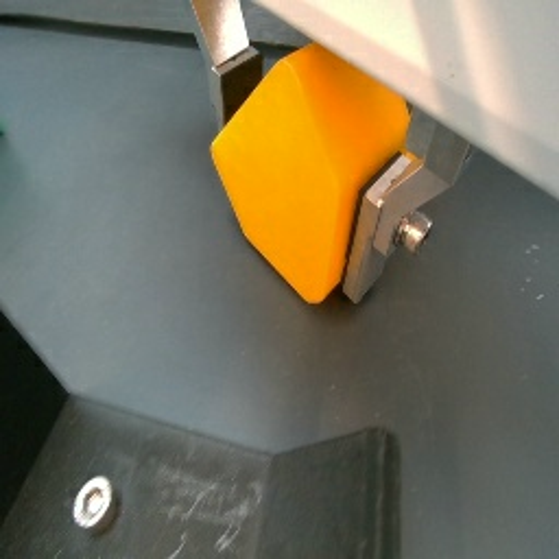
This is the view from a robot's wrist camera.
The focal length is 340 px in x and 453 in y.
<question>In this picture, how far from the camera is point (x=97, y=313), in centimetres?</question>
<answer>13.8 cm</answer>
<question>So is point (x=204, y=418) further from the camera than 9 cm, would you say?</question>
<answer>Yes</answer>
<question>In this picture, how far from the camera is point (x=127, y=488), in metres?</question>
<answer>0.099 m</answer>
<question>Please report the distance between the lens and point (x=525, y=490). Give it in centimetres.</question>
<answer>10.3 cm</answer>
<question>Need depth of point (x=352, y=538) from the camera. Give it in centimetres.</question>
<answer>6.9 cm</answer>
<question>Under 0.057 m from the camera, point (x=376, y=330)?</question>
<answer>No</answer>
